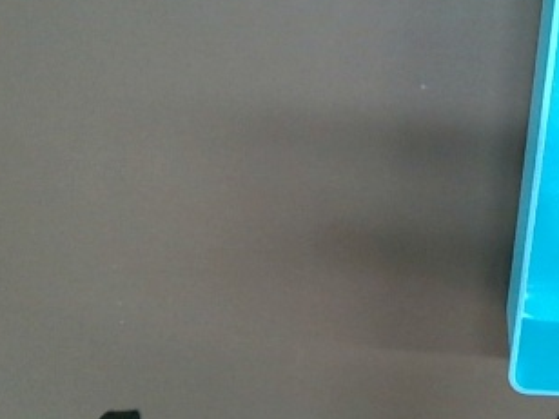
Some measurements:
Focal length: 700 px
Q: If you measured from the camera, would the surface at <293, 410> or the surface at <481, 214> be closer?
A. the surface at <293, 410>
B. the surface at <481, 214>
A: B
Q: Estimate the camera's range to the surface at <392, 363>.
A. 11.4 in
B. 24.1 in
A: B
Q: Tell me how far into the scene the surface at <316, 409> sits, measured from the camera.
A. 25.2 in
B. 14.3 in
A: A
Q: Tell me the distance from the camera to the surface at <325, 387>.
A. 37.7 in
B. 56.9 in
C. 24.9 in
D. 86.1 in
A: C
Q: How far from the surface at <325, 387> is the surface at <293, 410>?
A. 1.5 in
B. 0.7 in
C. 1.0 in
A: A
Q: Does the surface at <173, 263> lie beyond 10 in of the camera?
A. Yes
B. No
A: A
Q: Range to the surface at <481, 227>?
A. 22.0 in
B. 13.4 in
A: A
